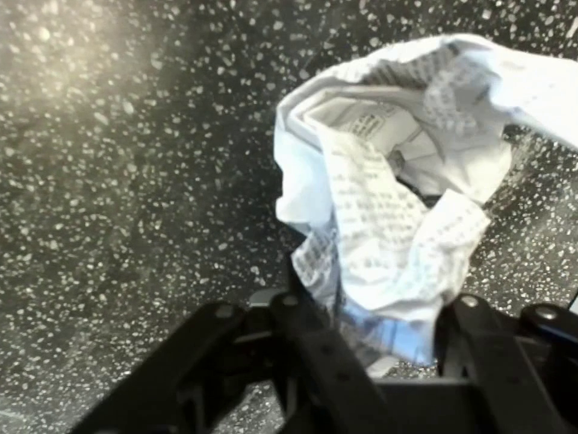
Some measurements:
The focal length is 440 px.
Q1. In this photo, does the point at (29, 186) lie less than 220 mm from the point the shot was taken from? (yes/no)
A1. Yes.

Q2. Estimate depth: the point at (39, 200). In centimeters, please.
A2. Approx. 15.6 cm.

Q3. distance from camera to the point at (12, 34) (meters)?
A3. Approx. 0.130 m.

